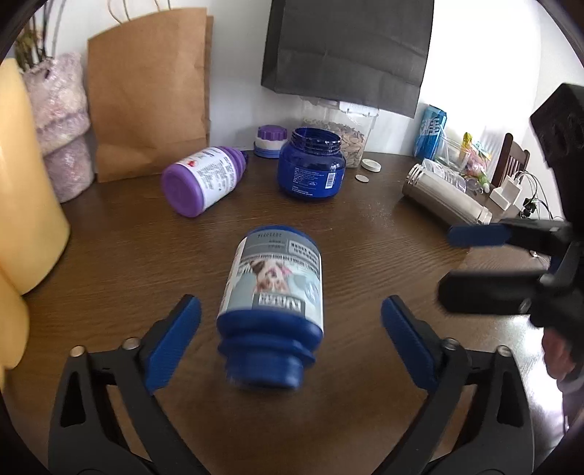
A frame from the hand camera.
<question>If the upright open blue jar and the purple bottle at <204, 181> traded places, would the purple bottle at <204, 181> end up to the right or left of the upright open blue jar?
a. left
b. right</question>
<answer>b.</answer>
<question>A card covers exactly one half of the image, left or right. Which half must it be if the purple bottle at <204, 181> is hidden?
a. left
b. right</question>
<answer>a.</answer>
